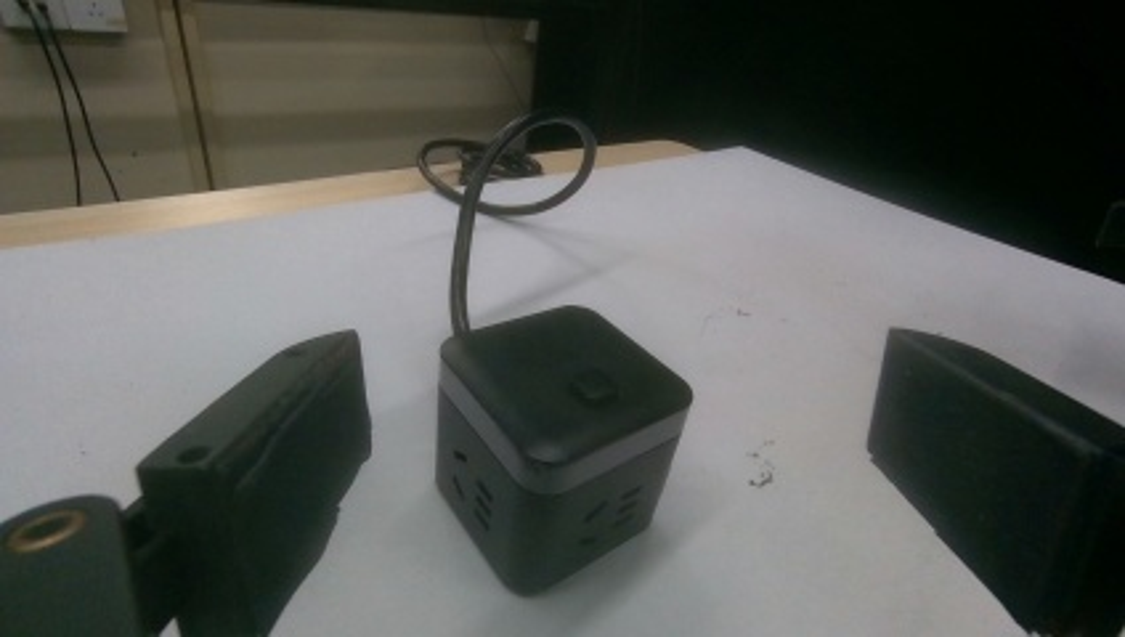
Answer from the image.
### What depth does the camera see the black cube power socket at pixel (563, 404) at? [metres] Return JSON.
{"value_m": 0.156}

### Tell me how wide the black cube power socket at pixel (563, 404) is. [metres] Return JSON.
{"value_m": 0.083}

